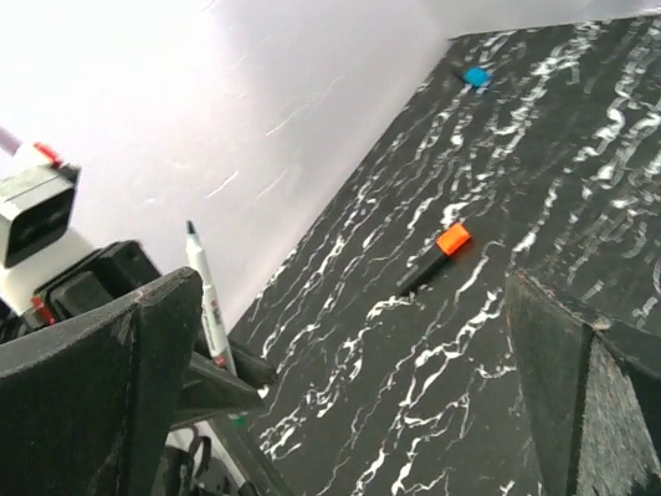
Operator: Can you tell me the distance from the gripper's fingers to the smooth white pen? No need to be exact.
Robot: 18 centimeters
